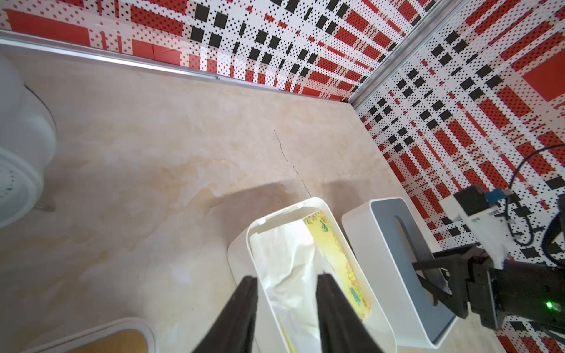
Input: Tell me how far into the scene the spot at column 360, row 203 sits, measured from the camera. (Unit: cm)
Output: Its depth is about 40.9 cm.
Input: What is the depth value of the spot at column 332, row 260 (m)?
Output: Maybe 0.227 m.
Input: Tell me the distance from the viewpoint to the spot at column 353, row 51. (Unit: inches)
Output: The camera is 20.0 in from the spot at column 353, row 51.
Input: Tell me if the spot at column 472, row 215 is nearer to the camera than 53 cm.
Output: Yes.
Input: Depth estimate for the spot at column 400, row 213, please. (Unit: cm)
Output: Roughly 32.8 cm from the viewpoint.
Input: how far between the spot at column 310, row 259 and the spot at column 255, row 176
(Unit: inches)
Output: roughly 5.6 in
